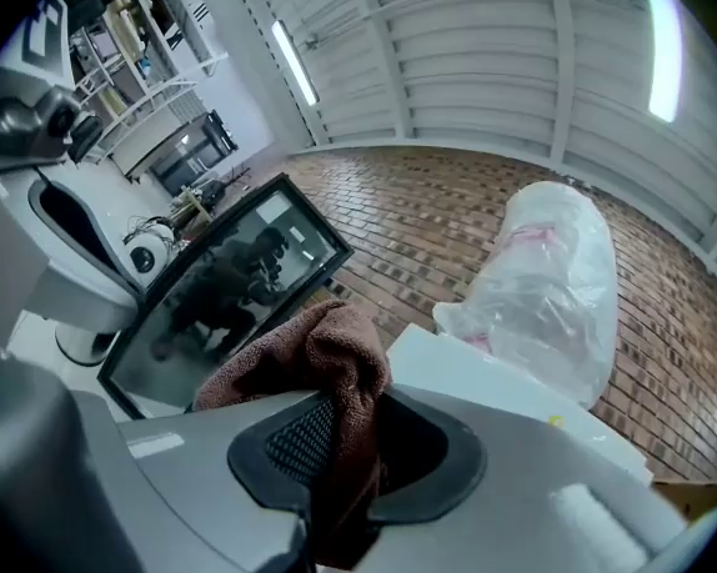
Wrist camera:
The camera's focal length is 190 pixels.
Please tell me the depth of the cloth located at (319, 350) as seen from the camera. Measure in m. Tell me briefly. In this image, the depth of the cloth located at (319, 350) is roughly 0.071 m.
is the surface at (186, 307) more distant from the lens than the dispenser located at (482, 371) Yes
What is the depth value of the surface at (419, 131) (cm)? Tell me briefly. The surface at (419, 131) lies at roughly 174.2 cm from the camera.
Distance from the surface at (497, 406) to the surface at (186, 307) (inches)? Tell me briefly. distance from the surface at (186, 307) to the surface at (497, 406) is roughly 28.8 in
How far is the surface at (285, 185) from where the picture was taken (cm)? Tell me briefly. Looking through the camera, the surface at (285, 185) is about 58.0 cm away.
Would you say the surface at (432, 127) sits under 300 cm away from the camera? Yes
